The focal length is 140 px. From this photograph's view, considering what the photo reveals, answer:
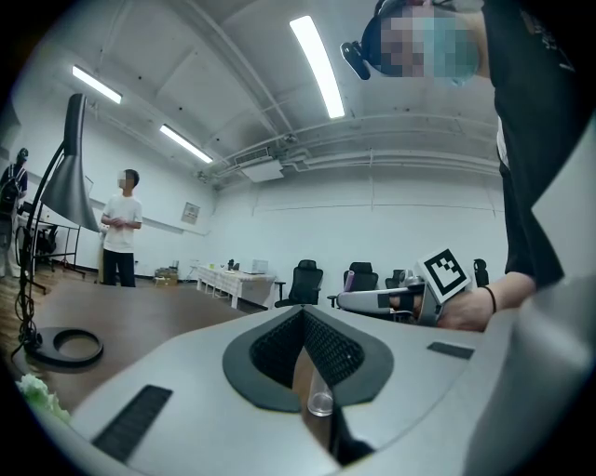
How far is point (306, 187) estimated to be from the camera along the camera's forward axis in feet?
9.166

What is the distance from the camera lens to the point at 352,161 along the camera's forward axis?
2.063 m

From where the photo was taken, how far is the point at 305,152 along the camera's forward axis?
2.353m

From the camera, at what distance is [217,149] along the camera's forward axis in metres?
2.750

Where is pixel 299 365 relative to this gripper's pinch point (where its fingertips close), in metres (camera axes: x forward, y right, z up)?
(0.227, -0.010, -0.342)

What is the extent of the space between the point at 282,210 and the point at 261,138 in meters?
1.601

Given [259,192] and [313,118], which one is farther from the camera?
[259,192]

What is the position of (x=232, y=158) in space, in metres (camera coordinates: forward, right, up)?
(2.901, -1.605, 1.850)

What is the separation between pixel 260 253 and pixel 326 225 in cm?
144.6

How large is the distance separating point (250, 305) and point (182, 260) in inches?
87.00

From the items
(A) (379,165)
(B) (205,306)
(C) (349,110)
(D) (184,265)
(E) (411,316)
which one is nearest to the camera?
(E) (411,316)

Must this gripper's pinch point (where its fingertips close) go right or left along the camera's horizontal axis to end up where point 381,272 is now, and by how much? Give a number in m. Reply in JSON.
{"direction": "right", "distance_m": 1.227}

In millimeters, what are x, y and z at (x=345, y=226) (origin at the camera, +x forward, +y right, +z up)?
(2303, 775, 166)

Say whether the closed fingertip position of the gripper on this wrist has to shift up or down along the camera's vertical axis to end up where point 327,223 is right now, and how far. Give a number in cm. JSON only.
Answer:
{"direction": "up", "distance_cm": 27.6}

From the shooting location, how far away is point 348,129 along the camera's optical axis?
216.5 cm

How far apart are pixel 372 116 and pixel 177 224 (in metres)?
4.515

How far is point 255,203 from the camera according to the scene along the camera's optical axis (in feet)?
10.600

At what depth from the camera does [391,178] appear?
2169 mm

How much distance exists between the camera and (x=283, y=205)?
287.8 centimetres

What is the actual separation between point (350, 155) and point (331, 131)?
0.822 metres

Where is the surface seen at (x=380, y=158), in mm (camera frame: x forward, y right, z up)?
(1871, 1263, 1226)

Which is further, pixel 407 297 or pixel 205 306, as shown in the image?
pixel 205 306

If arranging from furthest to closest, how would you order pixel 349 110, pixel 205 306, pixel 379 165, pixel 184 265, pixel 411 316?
pixel 184 265 → pixel 379 165 → pixel 349 110 → pixel 205 306 → pixel 411 316

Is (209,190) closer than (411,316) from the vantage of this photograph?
No

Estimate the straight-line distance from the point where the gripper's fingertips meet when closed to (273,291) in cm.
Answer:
264.0

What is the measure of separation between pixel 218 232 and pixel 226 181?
1544 millimetres

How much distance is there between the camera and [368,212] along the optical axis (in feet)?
7.261
